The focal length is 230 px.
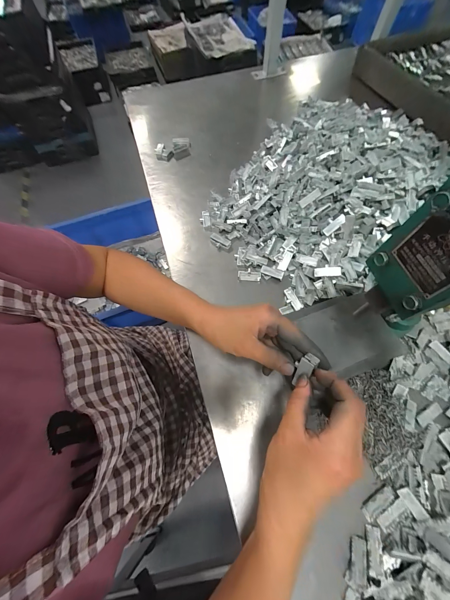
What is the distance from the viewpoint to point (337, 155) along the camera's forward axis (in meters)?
0.380

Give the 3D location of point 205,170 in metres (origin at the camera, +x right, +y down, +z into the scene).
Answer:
(-0.042, -0.278, 0.487)

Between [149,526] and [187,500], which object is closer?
[149,526]

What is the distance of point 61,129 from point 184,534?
82.05 inches

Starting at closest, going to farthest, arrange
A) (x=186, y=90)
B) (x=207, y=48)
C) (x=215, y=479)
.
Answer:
(x=186, y=90) → (x=215, y=479) → (x=207, y=48)

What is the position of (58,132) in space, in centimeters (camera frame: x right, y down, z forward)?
(-101.0, -101.6, 138.1)

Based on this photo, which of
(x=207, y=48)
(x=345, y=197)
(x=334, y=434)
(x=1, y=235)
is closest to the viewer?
(x=334, y=434)

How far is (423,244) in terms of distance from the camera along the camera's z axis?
141 millimetres

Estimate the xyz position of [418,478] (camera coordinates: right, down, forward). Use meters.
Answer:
(0.216, 0.199, 0.259)

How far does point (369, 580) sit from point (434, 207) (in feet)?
1.109

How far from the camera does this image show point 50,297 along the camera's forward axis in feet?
0.723

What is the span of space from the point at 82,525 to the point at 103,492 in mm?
26

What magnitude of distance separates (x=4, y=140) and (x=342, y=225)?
6.641 feet

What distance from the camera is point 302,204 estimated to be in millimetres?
381

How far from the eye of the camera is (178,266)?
1.260 feet

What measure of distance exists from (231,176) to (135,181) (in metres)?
1.637

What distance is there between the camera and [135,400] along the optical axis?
0.806ft

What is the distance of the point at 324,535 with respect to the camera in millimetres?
250

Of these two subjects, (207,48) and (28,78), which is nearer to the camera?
(28,78)

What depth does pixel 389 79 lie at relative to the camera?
530 mm

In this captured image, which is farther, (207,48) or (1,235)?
(207,48)

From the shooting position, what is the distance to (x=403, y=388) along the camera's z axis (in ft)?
0.954

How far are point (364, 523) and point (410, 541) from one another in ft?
0.129
